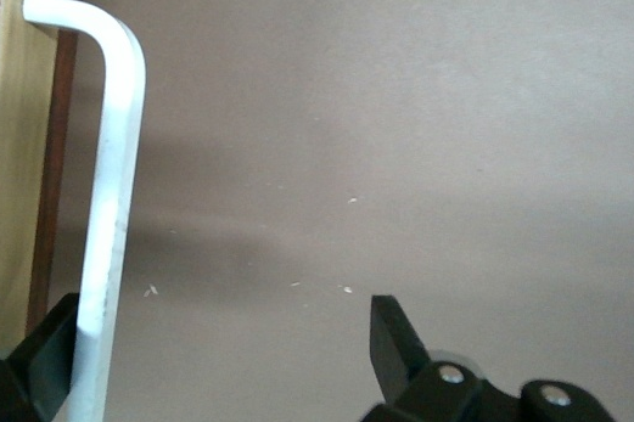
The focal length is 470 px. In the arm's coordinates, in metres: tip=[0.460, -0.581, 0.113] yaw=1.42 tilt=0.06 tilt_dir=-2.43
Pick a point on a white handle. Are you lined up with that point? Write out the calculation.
White handle: pixel (124, 60)
Going straight down, the gripper lands at: (253, 234)
Error right in the image ~ -0.022 m
Error up in the image ~ 0.086 m
Image right, in the arm's axes = (cos(yaw), sin(yaw)) = (cos(1.42), sin(1.42)) = (0.150, 0.989)
Image up, in the arm's axes = (-sin(yaw), cos(yaw)) = (-0.989, 0.150)
Move = error right * image right + error up * image up = -0.022 * (0.150, 0.989) + 0.086 * (-0.989, 0.150) = (-0.088, -0.009) m
New position = tip + move = (0.460, -0.581) + (-0.088, -0.009) = (0.372, -0.590) m
Distance to move = sqrt((-0.088)**2 + (-0.009)**2) = 0.088 m
Lined up (within 0.02 m)? 0.088 >= 0.02, so no
